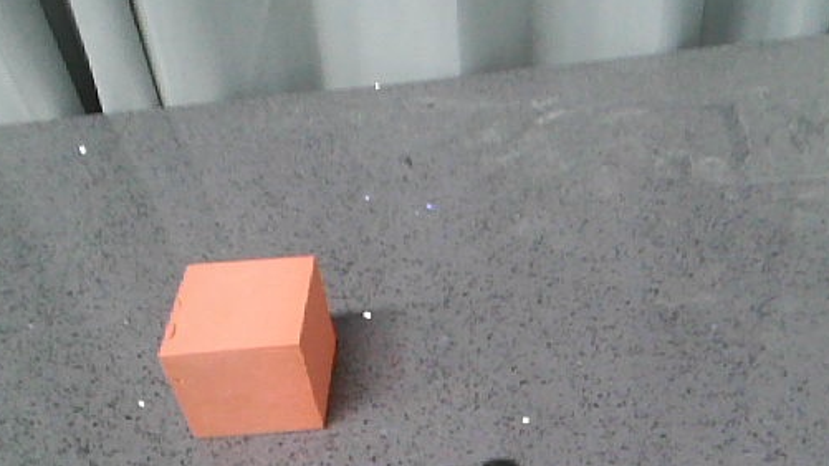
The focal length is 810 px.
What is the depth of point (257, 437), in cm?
38.6
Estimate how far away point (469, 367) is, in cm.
41.0
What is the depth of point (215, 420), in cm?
37.8
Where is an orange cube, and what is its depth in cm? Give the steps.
Position in the image: (250, 339)
Opposite edges: (241, 262), (253, 433)
Size in the image = √((253 - 241)² + (433 - 262)²) = 171 px
True size ≈ 8.1 cm
Distance = focal length × true size / size in the image = 810 × 8.1 / 171 = 38.4 cm
